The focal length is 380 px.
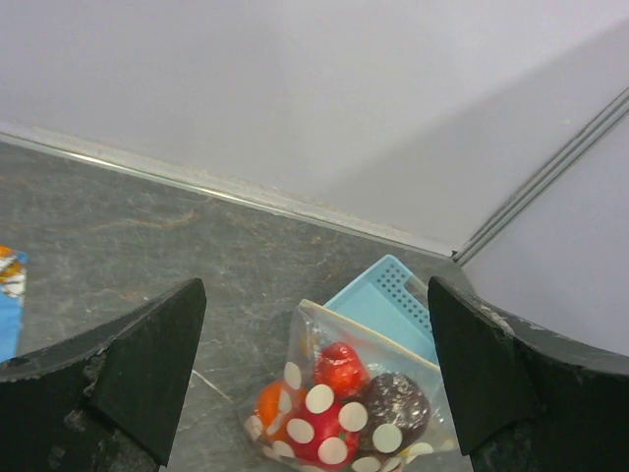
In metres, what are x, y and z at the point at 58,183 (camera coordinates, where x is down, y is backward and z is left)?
(-0.082, -0.601, 0.415)

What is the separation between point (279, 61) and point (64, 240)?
1.443ft

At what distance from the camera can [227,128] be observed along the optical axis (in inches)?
28.51

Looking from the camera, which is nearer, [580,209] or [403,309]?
[403,309]

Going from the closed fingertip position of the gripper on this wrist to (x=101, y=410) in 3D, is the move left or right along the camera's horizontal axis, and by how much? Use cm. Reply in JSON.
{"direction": "left", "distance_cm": 4.3}

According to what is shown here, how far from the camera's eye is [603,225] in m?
0.837

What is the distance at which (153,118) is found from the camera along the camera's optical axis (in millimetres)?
680

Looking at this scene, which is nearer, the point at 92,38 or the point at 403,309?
the point at 92,38

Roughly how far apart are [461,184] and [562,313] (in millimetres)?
375

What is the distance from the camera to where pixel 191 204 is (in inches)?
28.29

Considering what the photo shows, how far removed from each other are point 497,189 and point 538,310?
31.8 cm

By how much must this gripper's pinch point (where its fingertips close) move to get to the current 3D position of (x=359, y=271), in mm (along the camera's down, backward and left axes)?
(60, -685, -86)

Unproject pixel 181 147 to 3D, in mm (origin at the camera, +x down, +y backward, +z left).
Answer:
(-167, -733, 267)

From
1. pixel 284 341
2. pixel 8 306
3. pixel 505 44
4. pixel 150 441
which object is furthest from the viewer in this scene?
pixel 505 44

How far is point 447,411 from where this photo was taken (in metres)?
0.427

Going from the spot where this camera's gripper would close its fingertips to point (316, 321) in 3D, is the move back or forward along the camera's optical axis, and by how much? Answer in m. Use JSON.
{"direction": "forward", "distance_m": 0.244}

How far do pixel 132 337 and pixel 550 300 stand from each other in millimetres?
1003

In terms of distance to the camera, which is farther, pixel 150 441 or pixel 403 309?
pixel 403 309

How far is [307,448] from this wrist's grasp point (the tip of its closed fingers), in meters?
0.321

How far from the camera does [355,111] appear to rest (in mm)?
756

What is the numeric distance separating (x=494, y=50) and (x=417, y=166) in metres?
0.275

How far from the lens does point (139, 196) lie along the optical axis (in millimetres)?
666

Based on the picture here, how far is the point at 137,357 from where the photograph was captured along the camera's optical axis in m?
0.094

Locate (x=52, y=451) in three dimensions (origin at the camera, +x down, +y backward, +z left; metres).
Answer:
(0.037, -0.066, 0.046)

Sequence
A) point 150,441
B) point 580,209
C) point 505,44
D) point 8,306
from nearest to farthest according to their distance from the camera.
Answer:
point 150,441, point 8,306, point 505,44, point 580,209

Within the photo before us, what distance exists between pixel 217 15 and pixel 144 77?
0.520ft

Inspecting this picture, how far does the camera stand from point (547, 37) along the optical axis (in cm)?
72.8
